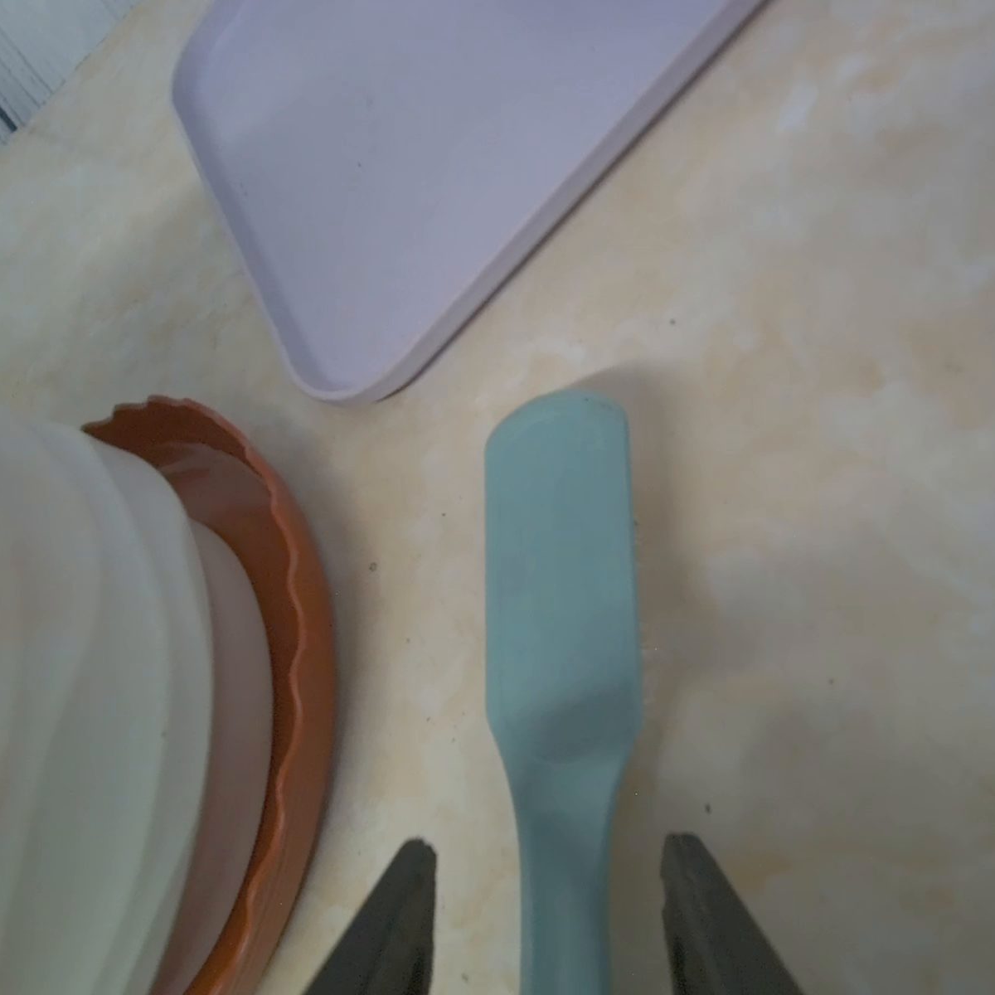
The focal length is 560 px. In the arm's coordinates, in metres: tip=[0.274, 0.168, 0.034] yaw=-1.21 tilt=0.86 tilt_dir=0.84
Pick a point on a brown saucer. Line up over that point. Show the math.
Brown saucer: at (225, 482)
Going straight down, the gripper lands at: (603, 813)
Offset right in the image ≈ -0.131 m
Offset up in the image ≈ 0.085 m
Image right, in the arm's axes = (cos(yaw), sin(yaw)) = (cos(-1.21), sin(-1.21)) = (0.353, -0.936)
Image up, in the arm's axes = (-sin(yaw), cos(yaw)) = (0.936, 0.353)
Move = offset right * image right + offset up * image up = -0.131 * (0.353, -0.936) + 0.085 * (0.936, 0.353) = (0.033, 0.153) m
Goal = tip + move = (0.274, 0.168) + (0.033, 0.153) = (0.307, 0.321) m
Distance to move = sqrt(0.033^2 + 0.153^2) = 0.157 m
Lined up before the move (within 0.02 m)? 0.157 >= 0.02, so no
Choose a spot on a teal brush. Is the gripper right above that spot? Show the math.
Teal brush: at (562, 568)
Going straight down, the gripper lands at: (603, 813)
Offset right in the image ≈ 0.003 m
Offset up in the image ≈ 0.044 m
Image right, in the arm's axes = (cos(yaw), sin(yaw)) = (cos(-1.21), sin(-1.21)) = (0.353, -0.936)
Image up, in the arm's axes = (-sin(yaw), cos(yaw)) = (0.936, 0.353)
Move = offset right * image right + offset up * image up = 0.003 * (0.353, -0.936) + 0.044 * (0.936, 0.353) = (0.042, 0.013) m
Goal = tip + move = (0.274, 0.168) + (0.042, 0.013) = (0.316, 0.181) m
Distance to move = sqrt(0.042^2 + 0.013^2) = 0.044 m
Lined up (within 0.02 m)? 0.044 >= 0.02, so no
